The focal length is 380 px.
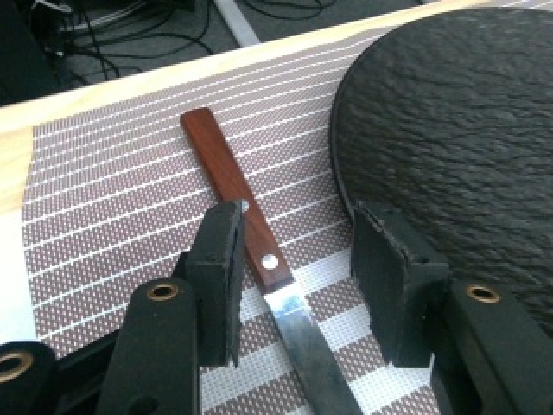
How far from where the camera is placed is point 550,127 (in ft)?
0.60

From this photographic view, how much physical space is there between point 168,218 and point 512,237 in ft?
0.46

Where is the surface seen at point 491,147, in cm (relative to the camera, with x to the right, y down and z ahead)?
(9.9, -2.7, 17.5)

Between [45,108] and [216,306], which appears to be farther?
[45,108]

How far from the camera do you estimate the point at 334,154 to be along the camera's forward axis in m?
0.15

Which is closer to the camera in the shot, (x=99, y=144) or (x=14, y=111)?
(x=99, y=144)

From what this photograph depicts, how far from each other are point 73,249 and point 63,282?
0.045 ft

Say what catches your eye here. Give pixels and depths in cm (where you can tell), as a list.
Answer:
- plate (505, 156): 17.3 cm
- knife (246, 215)

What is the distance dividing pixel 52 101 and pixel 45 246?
0.376ft

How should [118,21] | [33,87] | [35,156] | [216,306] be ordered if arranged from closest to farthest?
1. [216,306]
2. [35,156]
3. [33,87]
4. [118,21]

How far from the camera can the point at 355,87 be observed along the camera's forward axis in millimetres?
172

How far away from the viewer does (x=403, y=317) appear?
74mm

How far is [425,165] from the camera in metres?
0.16

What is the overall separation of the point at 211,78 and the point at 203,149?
0.266 feet

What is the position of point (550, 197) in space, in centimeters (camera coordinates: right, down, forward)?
(11.7, -0.4, 16.3)

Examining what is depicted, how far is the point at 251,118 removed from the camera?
198mm

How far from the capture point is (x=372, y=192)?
5.76 inches

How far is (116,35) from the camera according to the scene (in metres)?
1.26
